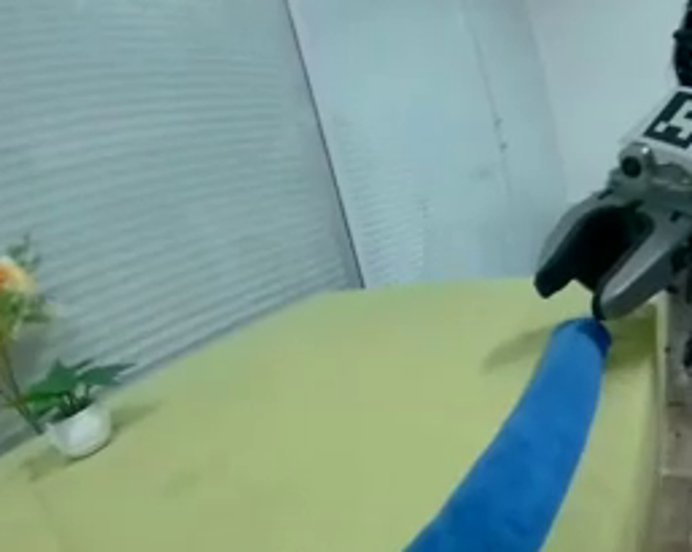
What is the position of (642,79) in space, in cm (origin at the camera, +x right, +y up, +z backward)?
(177.2, 129.4, -211.1)

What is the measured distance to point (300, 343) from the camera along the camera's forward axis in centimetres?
52.5

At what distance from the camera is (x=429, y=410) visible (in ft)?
0.891

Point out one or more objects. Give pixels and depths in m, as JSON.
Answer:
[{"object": "small white pot", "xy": [79, 434], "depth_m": 0.329}]

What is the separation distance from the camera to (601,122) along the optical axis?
2306 mm

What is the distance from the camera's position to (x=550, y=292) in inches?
11.50

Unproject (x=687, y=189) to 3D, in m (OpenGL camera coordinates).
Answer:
(0.242, 0.073, -0.241)

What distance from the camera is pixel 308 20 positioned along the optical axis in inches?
35.90

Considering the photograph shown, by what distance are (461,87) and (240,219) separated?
1.126 meters

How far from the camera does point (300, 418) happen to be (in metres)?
0.310

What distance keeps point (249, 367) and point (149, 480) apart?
21.8 cm

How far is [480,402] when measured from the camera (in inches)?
10.42

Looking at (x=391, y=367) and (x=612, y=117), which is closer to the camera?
(x=391, y=367)

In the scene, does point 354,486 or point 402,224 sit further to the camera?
point 402,224

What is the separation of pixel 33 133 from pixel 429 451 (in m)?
0.646

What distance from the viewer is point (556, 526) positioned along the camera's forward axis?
141 mm

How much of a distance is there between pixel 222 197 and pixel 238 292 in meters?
0.172

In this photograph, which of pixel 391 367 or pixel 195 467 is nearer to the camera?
pixel 195 467
